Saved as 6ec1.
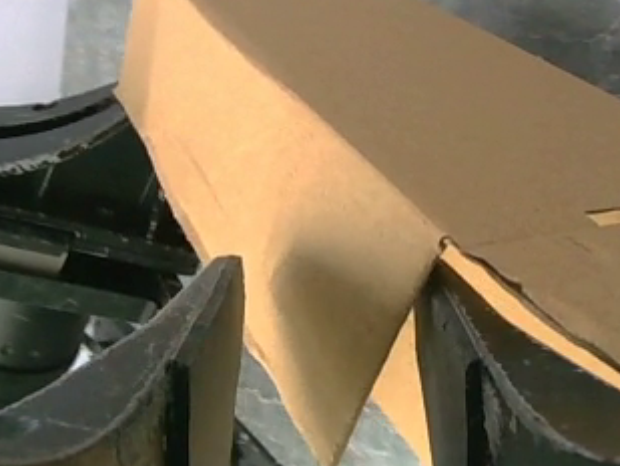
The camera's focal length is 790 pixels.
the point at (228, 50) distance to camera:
187mm.
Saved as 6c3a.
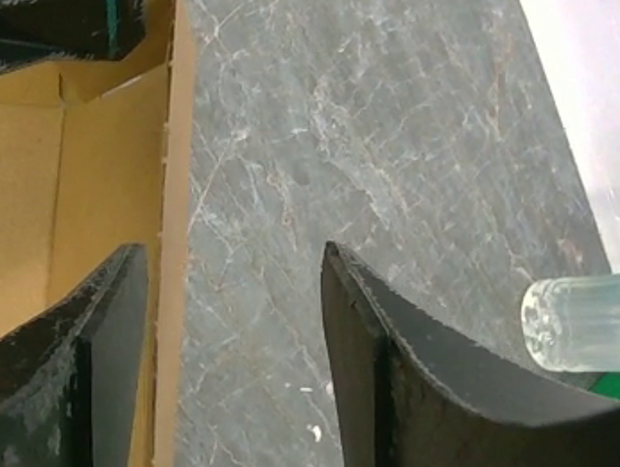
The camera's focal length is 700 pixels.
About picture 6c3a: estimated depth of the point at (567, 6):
593mm.
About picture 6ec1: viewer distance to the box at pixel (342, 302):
145mm.
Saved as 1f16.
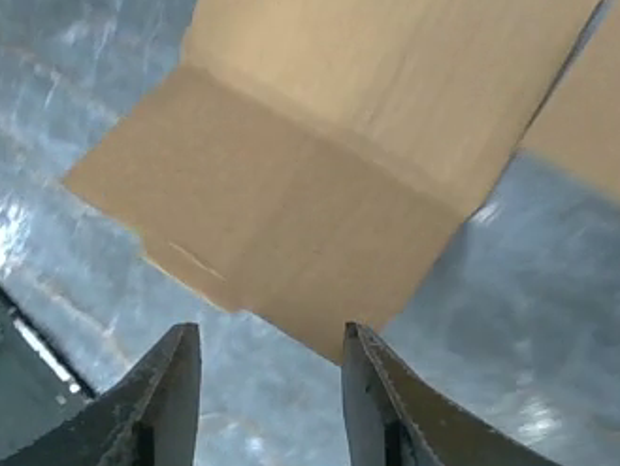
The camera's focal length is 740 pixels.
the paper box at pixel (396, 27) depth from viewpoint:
175mm.
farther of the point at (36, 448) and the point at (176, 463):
The point at (176, 463).
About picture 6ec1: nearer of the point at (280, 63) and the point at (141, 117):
The point at (280, 63).
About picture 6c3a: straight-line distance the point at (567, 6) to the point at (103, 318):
584mm.
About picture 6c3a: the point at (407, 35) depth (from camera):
479mm.
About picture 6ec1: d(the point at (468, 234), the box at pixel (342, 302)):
30mm.
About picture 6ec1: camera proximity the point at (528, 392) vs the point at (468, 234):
The point at (528, 392).
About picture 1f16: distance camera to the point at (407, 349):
187mm.
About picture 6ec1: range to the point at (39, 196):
252mm.
